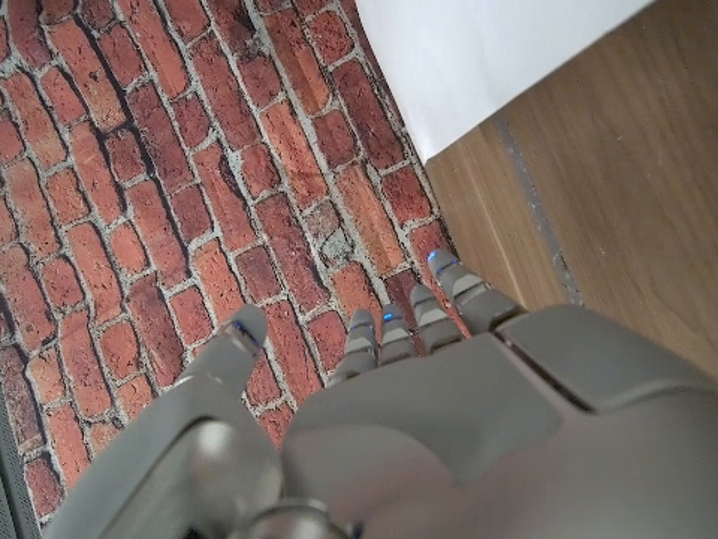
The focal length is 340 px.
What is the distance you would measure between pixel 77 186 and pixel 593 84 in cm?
76.3

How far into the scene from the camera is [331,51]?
57.2 centimetres

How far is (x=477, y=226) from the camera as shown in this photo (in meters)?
0.41

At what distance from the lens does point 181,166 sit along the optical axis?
588 mm

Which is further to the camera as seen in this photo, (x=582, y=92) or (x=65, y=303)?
(x=65, y=303)

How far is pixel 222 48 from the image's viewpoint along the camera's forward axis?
0.58m

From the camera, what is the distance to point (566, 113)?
208mm

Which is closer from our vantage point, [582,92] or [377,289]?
[582,92]

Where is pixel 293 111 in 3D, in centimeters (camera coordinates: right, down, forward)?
(-11.2, -24.7, 57.1)

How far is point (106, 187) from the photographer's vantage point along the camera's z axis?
59.1 centimetres

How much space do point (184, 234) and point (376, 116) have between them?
14.92 inches

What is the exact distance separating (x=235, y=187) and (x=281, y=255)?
5.49 inches

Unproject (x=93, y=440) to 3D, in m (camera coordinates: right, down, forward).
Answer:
(-0.451, 0.268, 0.544)

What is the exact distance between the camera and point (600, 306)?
0.785 ft

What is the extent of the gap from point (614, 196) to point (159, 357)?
0.64 meters

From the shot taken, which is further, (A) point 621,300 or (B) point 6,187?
(B) point 6,187

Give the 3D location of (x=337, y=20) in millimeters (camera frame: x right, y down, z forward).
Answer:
(-38, -388, 574)

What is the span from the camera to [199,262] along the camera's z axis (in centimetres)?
57.1

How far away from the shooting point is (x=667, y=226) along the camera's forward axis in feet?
0.56

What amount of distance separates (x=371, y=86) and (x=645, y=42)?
1.534 ft

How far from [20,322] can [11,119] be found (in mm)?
349

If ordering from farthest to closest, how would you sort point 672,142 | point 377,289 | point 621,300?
point 377,289 → point 621,300 → point 672,142

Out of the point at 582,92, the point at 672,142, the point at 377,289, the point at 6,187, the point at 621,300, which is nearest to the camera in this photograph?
the point at 672,142
